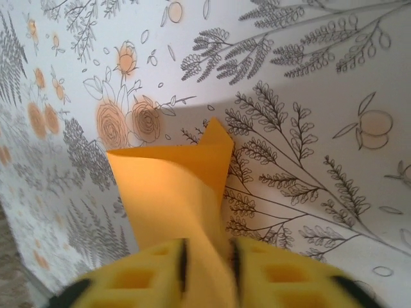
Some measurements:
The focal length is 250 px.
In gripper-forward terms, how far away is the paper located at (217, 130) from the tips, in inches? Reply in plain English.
The remaining forward travel before the fingers are even with the paper located at (217, 130) is 1.9 in.
